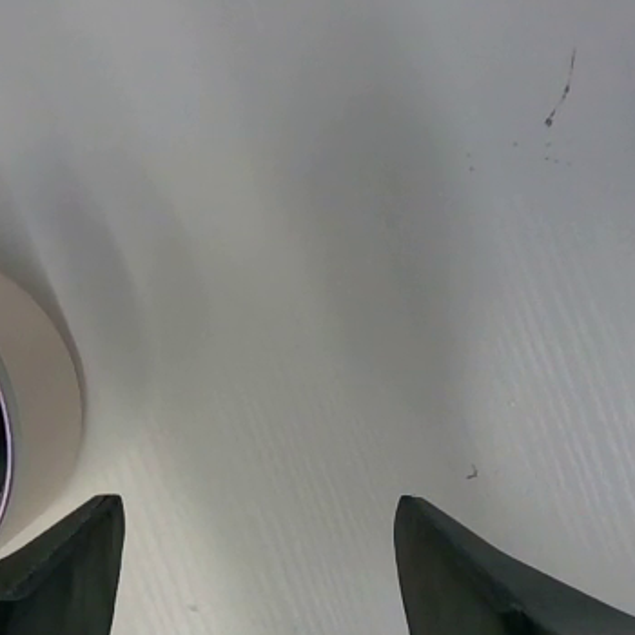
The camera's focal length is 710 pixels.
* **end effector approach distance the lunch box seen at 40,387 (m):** 0.075
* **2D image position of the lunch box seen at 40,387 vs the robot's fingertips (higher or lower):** higher
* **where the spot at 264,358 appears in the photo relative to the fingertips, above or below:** above
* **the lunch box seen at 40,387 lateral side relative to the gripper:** left
